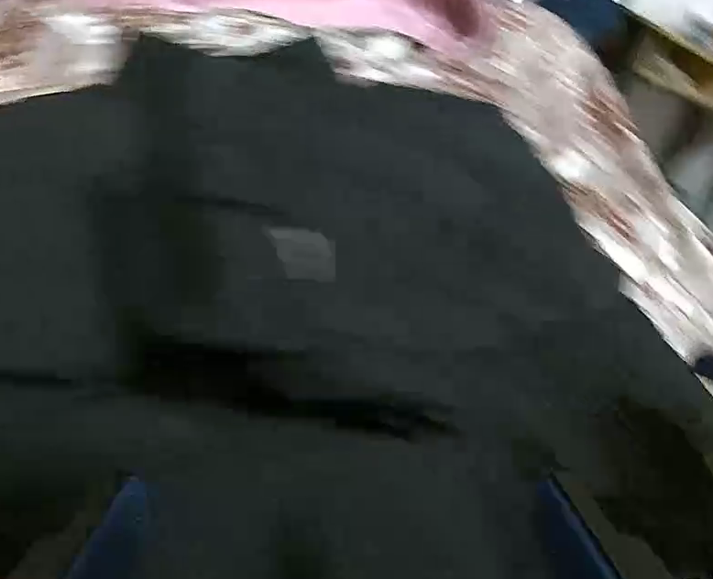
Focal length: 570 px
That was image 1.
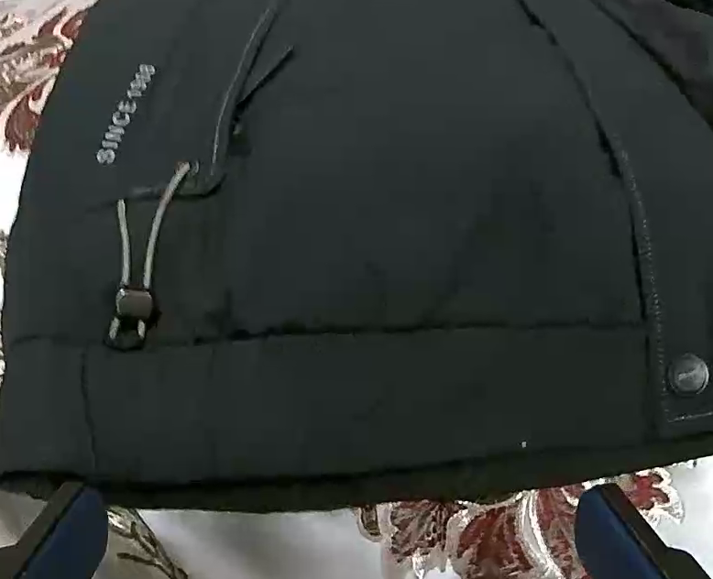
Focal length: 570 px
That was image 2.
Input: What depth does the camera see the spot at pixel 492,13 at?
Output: Approximately 22.0 cm
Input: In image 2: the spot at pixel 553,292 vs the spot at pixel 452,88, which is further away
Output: The spot at pixel 452,88
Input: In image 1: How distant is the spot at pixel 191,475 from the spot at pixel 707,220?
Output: Approximately 226.1 cm
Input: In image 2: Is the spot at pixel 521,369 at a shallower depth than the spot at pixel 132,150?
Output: Yes
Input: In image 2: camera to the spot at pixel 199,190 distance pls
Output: Approximately 15.8 cm
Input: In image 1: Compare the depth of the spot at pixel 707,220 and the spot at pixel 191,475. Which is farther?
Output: The spot at pixel 707,220
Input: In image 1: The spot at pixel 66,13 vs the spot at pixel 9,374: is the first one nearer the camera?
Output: No
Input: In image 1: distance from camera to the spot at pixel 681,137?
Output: Approximately 195.9 cm
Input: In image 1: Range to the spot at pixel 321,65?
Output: Approximately 44.3 cm
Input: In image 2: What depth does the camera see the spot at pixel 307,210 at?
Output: Approximately 15.2 cm
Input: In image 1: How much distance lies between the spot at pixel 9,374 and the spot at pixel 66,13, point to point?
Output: Approximately 61.9 cm
